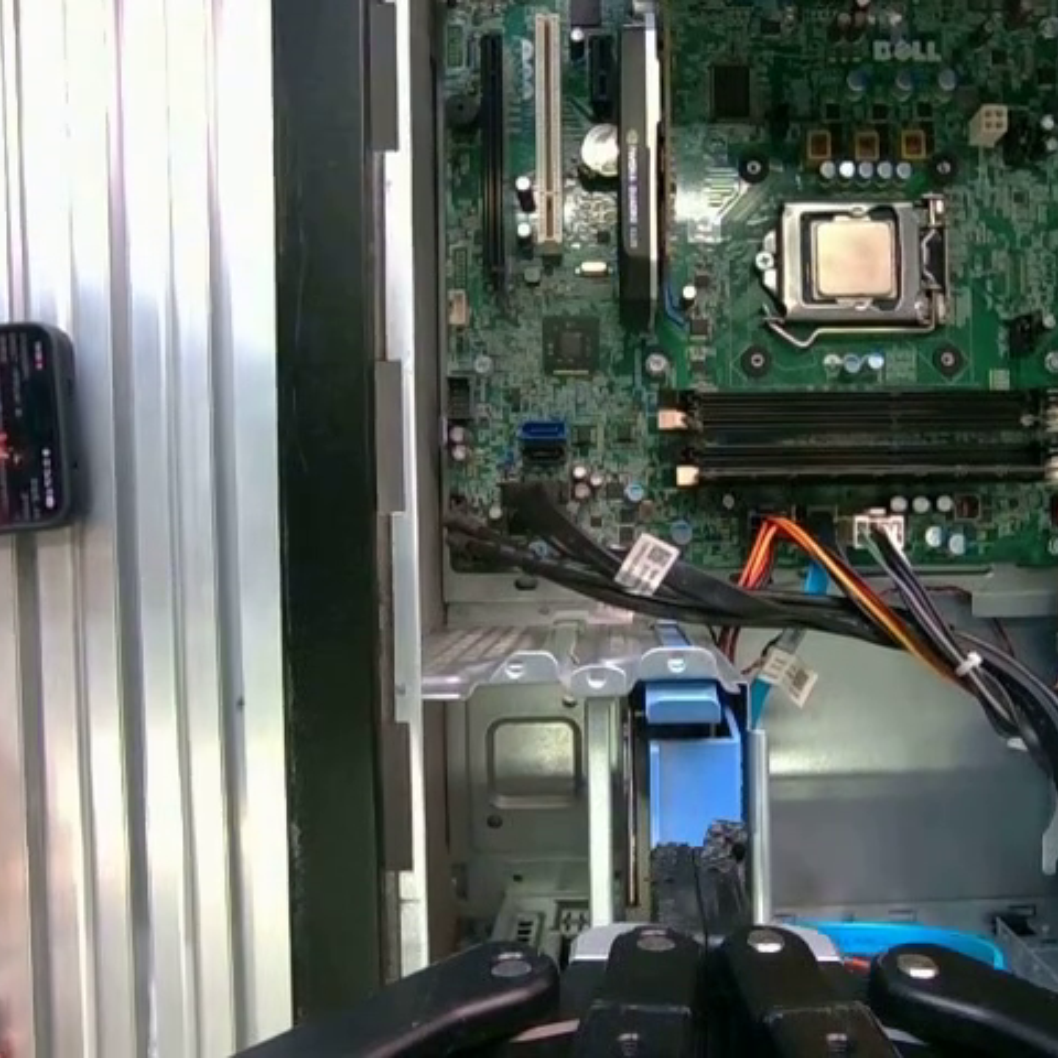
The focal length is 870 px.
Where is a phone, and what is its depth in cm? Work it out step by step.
Position in the image: (3, 375)
Endpoints: (5, 325), (5, 532)
Size in pixels = 532 - 325 = 207 px
Real size: about 7.9 cm
Depth = focal length * real size / size in pixels = 870 * 7.9 / 207 = 33.2 cm
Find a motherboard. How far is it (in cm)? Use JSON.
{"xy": [757, 232], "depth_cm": 33.6}
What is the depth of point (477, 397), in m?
0.33
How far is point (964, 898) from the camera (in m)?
0.36
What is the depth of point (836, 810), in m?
0.36
